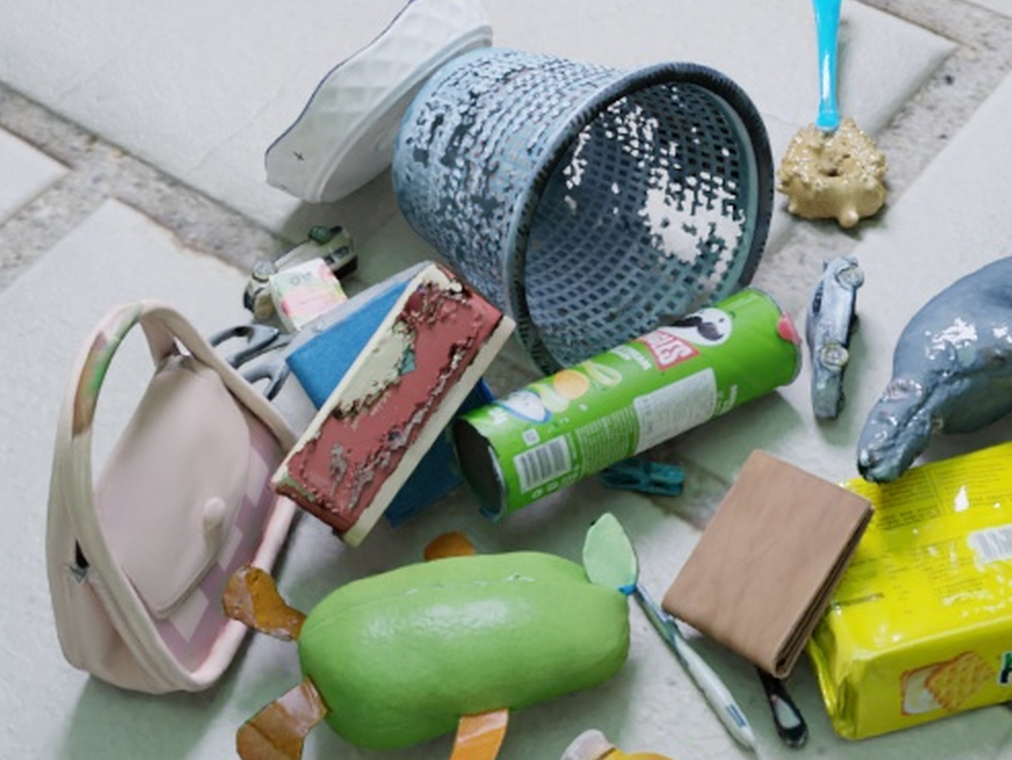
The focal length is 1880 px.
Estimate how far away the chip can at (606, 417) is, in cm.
119.4
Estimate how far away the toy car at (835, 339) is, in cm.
125.6
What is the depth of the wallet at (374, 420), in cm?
121.5
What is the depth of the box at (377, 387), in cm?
114.8
